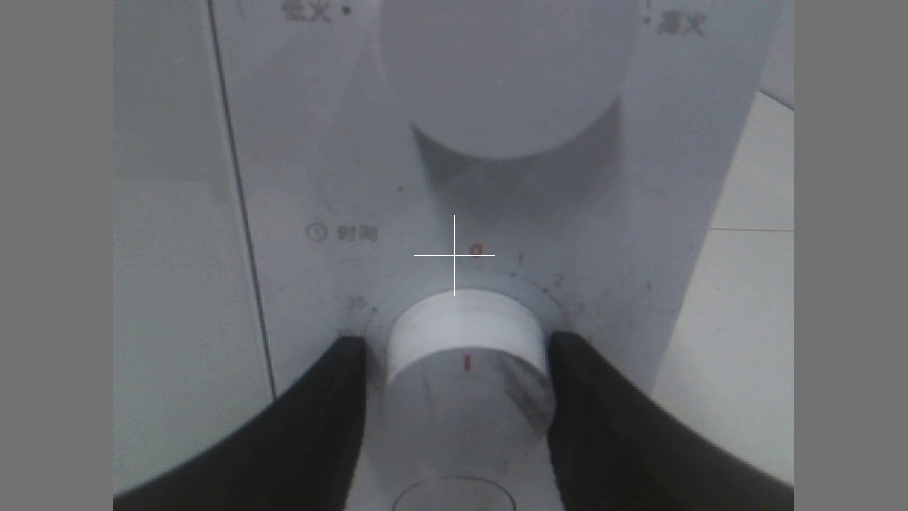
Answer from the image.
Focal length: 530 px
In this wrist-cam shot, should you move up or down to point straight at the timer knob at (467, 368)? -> Up
